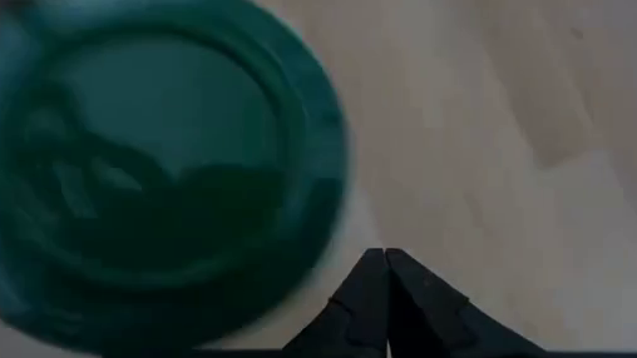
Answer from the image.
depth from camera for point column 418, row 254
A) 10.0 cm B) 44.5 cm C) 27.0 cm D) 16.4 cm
D) 16.4 cm
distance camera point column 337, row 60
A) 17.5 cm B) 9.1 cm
A) 17.5 cm
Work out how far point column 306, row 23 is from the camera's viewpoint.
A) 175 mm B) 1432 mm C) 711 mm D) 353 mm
A) 175 mm
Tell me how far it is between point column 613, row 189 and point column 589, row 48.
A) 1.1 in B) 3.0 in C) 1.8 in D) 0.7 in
B) 3.0 in
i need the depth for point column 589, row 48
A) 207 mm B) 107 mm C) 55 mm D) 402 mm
A) 207 mm
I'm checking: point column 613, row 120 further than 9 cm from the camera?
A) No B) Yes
B) Yes
